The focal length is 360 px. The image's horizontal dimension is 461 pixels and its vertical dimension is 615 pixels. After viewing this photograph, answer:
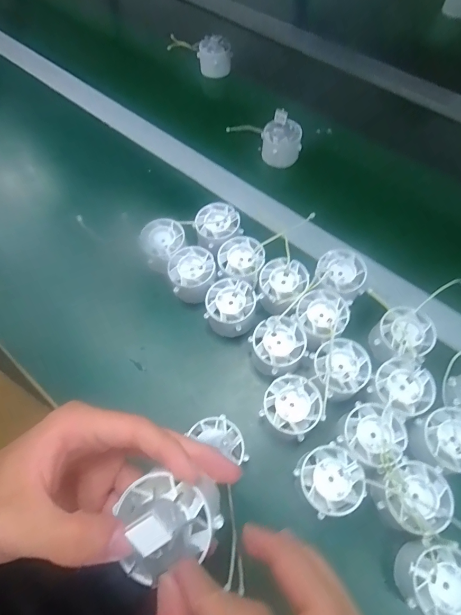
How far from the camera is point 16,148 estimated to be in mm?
632

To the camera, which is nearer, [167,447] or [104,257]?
[167,447]

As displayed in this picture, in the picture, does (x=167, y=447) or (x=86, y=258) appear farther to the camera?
(x=86, y=258)

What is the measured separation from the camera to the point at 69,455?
197 mm

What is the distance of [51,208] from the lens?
73.1cm

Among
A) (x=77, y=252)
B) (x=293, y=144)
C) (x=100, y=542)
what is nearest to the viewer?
(x=100, y=542)

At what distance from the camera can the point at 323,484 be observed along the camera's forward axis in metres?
0.29

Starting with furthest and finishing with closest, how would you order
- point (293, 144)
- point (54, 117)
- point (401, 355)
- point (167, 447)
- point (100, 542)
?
point (54, 117), point (293, 144), point (401, 355), point (167, 447), point (100, 542)

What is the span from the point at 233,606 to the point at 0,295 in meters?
0.84

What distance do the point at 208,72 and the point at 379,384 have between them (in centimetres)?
54.5

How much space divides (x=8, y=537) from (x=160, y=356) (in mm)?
692

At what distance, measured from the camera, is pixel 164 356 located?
2.770ft

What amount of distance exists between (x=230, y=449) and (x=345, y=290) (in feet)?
0.61

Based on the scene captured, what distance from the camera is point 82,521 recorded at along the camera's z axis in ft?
0.54

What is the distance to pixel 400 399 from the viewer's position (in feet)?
1.04

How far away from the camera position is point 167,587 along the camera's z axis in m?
0.16

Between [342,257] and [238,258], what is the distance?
10.6cm

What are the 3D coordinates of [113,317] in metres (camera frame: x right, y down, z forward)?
(-0.274, 0.024, 0.858)

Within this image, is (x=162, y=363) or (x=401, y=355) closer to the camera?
(x=401, y=355)

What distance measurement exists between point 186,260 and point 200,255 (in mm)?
15

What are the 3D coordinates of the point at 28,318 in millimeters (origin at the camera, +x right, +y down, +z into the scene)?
(-460, 25, 830)

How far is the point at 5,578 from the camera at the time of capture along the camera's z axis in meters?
0.26

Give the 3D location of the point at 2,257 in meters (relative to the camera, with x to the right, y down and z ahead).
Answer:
(-0.478, -0.105, 0.764)
